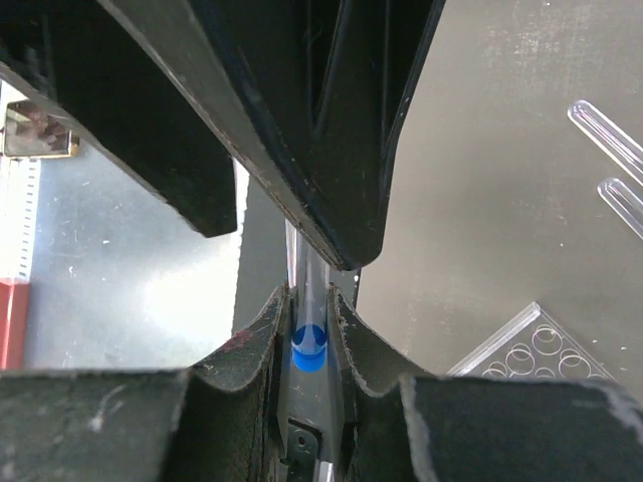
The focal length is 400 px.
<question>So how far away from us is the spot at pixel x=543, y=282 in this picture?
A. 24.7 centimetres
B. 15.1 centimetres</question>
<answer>A</answer>
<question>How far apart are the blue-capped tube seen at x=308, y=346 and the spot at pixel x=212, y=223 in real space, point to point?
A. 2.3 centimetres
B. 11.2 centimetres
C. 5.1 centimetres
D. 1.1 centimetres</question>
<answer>C</answer>
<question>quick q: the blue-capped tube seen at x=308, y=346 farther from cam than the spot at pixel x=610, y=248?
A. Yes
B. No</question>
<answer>B</answer>
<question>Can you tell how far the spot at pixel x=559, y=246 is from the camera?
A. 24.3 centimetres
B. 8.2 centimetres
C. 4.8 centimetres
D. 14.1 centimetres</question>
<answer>A</answer>
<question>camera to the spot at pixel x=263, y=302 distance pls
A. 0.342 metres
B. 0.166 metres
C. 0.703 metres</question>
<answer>A</answer>
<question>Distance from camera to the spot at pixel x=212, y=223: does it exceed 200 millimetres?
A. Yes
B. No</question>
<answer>B</answer>
